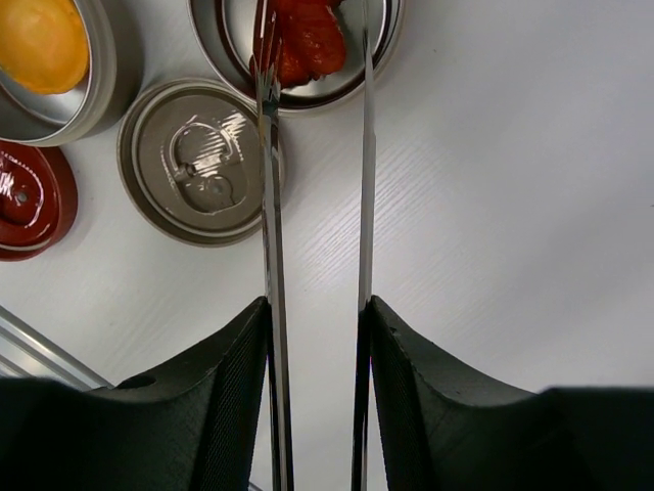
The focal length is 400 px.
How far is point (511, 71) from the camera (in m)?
0.253
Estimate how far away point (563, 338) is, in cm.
32.6
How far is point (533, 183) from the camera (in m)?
0.279
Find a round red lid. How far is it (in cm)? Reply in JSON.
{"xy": [37, 181], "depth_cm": 29.4}
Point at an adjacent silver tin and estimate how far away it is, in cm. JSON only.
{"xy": [189, 159], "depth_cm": 28.3}
